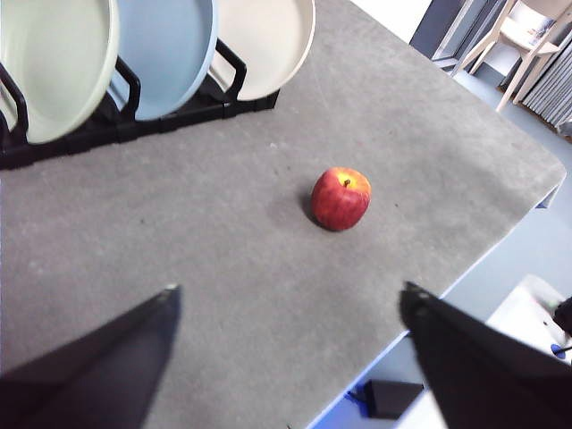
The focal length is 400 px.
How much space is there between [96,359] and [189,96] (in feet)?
1.377

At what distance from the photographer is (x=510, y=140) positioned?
2.844ft

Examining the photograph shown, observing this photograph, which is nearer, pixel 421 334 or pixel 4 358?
pixel 421 334

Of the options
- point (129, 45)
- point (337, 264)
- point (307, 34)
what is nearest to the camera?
point (337, 264)

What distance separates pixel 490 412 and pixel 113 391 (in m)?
0.082

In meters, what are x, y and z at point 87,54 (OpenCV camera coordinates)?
(-0.211, -0.166, 0.418)

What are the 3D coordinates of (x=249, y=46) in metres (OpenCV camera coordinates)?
(-0.064, -0.251, 0.606)

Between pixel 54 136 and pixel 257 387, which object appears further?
pixel 54 136

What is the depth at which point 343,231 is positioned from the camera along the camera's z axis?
0.522 metres

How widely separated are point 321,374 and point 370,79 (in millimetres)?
637

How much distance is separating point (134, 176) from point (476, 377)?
444 millimetres

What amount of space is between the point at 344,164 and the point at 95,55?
0.358 meters

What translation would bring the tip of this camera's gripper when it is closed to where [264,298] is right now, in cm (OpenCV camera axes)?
(-2.8, 5.8, 28.3)

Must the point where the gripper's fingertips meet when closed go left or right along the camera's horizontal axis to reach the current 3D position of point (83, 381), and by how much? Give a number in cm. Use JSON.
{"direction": "left", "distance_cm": 4.1}

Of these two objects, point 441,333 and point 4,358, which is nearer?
point 441,333

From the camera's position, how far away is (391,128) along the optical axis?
73.7cm

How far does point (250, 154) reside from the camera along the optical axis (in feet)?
1.840

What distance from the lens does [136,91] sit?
0.467m

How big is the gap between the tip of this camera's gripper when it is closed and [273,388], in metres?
0.263

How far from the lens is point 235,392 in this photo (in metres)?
0.350

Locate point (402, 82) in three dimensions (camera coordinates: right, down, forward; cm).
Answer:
(23.8, -28.7, 88.0)

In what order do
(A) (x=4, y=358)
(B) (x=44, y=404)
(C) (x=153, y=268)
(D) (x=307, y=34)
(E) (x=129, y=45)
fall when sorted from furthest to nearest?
(D) (x=307, y=34) → (E) (x=129, y=45) → (C) (x=153, y=268) → (A) (x=4, y=358) → (B) (x=44, y=404)

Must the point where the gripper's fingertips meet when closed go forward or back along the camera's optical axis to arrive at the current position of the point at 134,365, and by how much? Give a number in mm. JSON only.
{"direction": "back", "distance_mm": 33}

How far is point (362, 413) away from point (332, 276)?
2.954ft

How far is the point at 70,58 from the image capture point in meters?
0.430

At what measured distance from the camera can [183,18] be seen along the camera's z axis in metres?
0.483

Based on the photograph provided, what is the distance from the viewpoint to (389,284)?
1.602 feet
